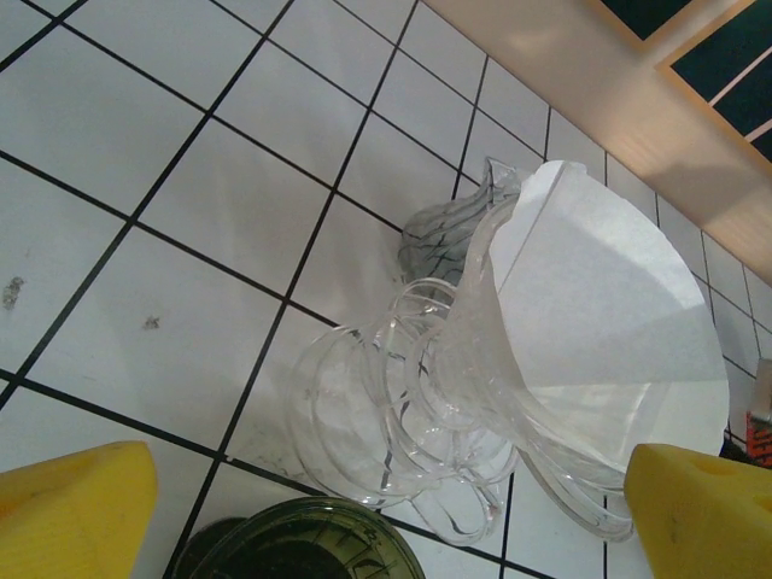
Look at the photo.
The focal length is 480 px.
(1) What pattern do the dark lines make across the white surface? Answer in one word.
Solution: Grid
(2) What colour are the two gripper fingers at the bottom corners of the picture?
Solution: The gripper fingers are yellow.
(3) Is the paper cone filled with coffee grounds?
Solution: No, it looks empty.
(4) Sideways and up-down adjustment to point the claw at the spot at pixel (300,542)? Use inches.
Solution: Left 1.4 inches; down 4.4 inches
(5) Gripper aimed at the white paper coffee filter at pixel (603,300), within 1 inch? Yes or no?
Solution: No
(6) How far ahead along the tool axis is the white paper coffee filter at pixel (603,300) from the TCP? Use inches.
Solution: 3.7 inches
